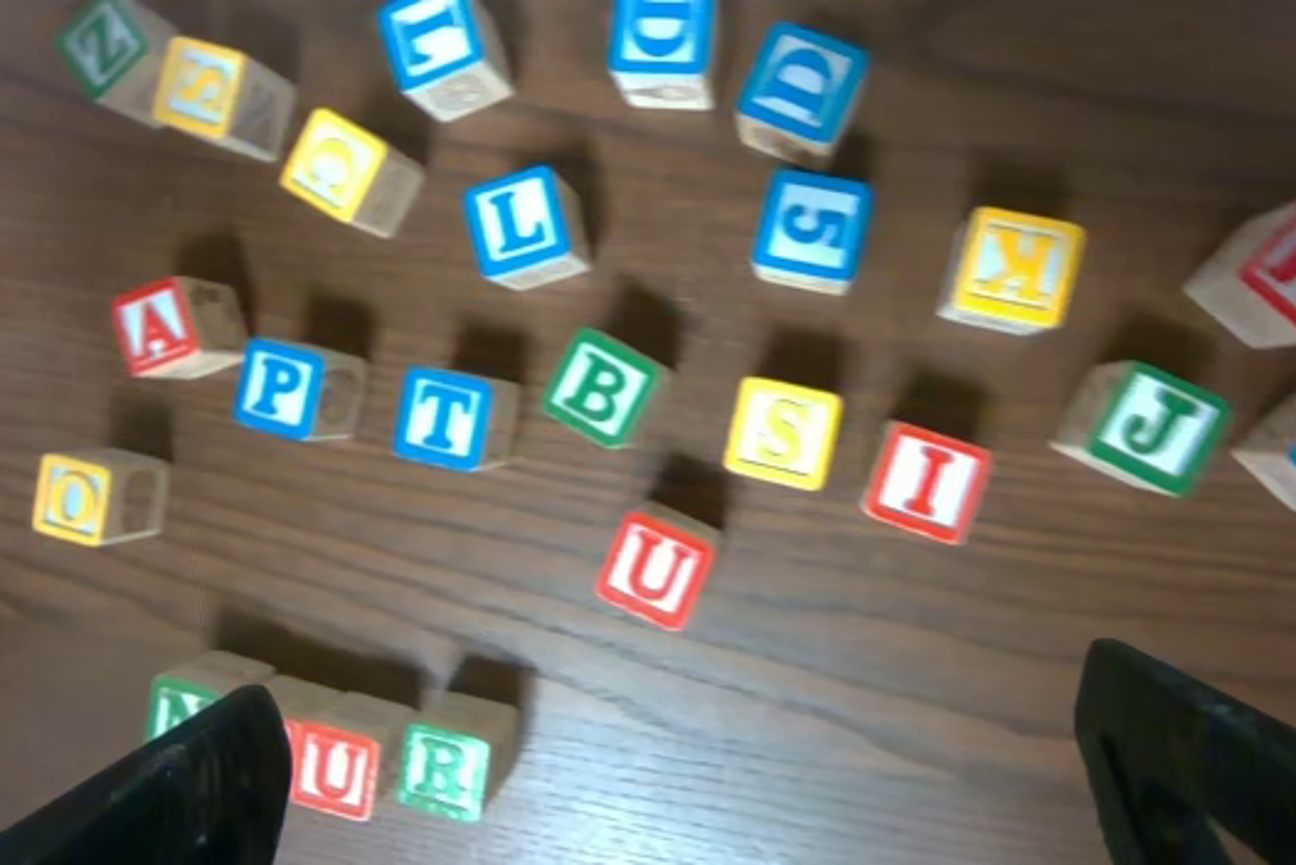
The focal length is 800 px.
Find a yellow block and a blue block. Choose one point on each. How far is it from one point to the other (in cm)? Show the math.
Yellow block: at (787, 415), depth ≈ 24.4 cm
Blue block: at (806, 255), depth ≈ 24.1 cm
Difference in the image plane ≈ 4.9 cm
Depth difference = 24.4 − 24.1 = 0.3 cm
Straight-line distance = √(difference in the image plane² + depth difference²) = √(4.9² + 0.3²) = 4.9 cm
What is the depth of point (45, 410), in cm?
32.7
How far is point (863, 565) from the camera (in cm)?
27.2
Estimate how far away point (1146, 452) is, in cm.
22.6
